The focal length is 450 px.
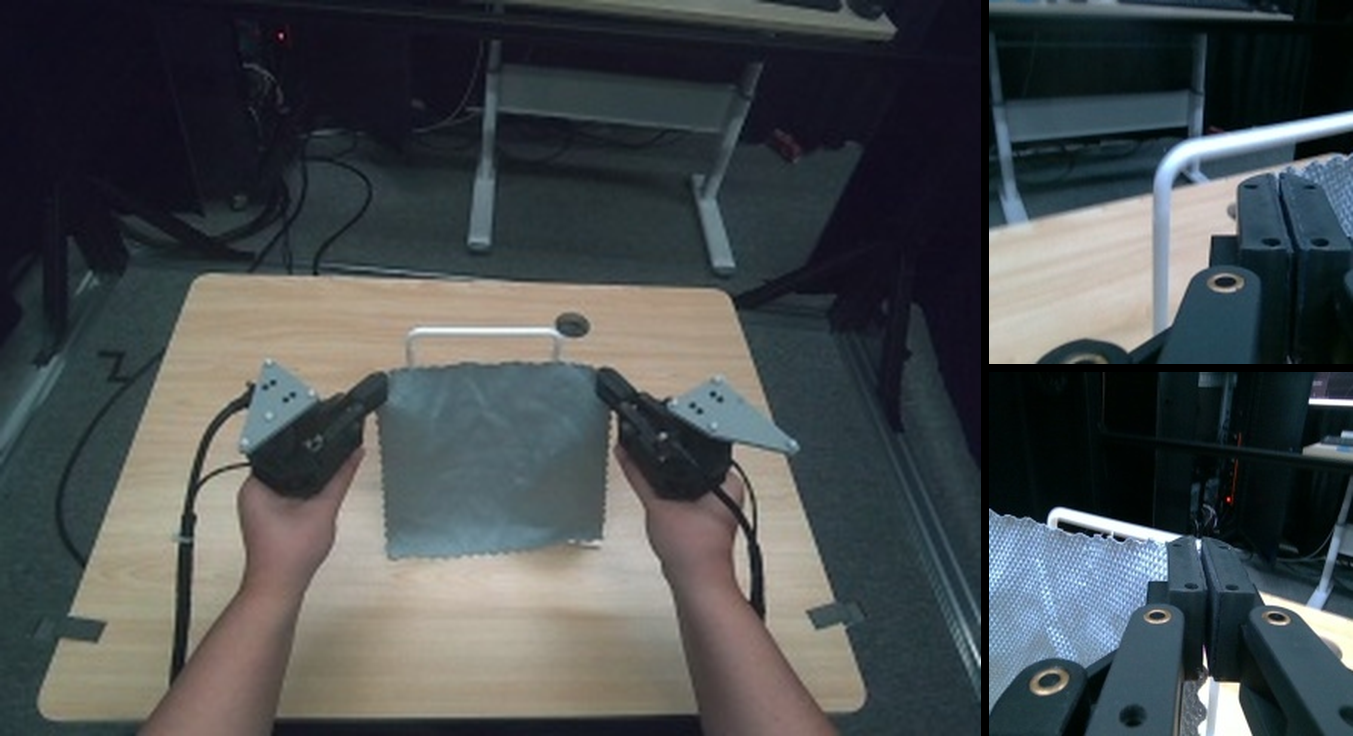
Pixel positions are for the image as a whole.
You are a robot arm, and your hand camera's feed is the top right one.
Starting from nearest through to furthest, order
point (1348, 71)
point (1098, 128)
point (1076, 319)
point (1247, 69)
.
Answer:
1. point (1076, 319)
2. point (1348, 71)
3. point (1098, 128)
4. point (1247, 69)

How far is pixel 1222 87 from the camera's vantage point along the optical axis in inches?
91.92

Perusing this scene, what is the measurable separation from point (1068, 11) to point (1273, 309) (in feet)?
3.78

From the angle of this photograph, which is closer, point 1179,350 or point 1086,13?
point 1179,350

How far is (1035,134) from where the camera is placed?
1.66 m

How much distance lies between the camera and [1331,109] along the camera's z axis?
59.20 inches

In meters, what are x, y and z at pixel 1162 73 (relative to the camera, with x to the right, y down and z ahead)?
(-0.031, -0.513, 2.136)

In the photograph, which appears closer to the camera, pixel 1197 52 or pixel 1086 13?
pixel 1086 13

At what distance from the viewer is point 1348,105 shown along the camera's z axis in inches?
57.27

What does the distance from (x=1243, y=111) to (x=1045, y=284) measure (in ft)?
7.13

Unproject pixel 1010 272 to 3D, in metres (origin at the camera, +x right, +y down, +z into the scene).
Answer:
(-0.139, 0.080, 0.414)

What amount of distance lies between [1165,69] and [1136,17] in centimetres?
107.6

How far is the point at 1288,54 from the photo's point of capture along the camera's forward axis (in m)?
2.42

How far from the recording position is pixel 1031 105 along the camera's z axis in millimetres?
1607

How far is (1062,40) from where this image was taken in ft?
6.11

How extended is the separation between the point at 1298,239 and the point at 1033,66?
76.03 inches

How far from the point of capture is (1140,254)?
1.448ft

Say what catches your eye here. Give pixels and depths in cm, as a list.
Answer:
- keyboard (1191, 0): 136.9 cm
